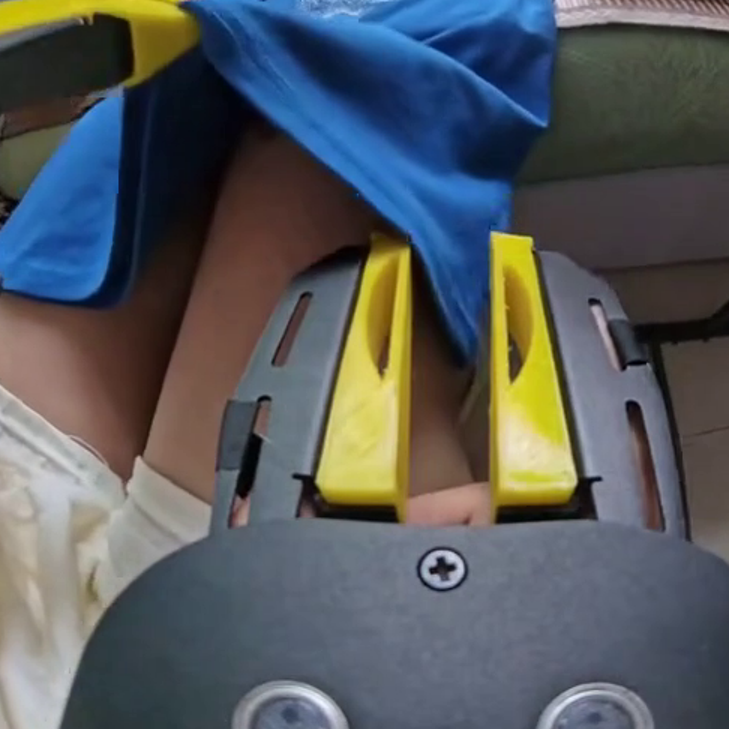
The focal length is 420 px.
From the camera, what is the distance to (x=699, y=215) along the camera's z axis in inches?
18.67

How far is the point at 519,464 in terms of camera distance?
0.067 meters

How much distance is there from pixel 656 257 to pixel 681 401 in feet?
0.860

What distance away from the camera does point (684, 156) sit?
0.291 metres

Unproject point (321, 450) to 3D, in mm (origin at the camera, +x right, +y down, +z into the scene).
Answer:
(-8, 15, 74)

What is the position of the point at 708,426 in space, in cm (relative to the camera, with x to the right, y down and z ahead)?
(55.3, 13.9, 55.2)

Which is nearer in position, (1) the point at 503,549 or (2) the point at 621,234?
(1) the point at 503,549

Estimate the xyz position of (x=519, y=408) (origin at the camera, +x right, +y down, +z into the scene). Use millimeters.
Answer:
(27, 9, 73)

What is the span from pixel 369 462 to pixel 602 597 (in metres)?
0.041

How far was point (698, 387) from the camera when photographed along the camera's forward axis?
570 mm

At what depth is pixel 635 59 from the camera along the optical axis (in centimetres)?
24.2

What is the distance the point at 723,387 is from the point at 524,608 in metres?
0.772

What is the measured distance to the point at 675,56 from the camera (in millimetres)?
227

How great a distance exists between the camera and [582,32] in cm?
24.9

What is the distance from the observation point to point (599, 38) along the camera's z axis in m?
0.245

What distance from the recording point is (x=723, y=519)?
0.511 m

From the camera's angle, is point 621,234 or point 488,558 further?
point 621,234

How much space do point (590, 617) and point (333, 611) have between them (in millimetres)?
31

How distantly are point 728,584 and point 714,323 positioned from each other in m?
0.720

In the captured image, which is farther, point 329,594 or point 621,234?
point 621,234

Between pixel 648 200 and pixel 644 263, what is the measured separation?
211 millimetres
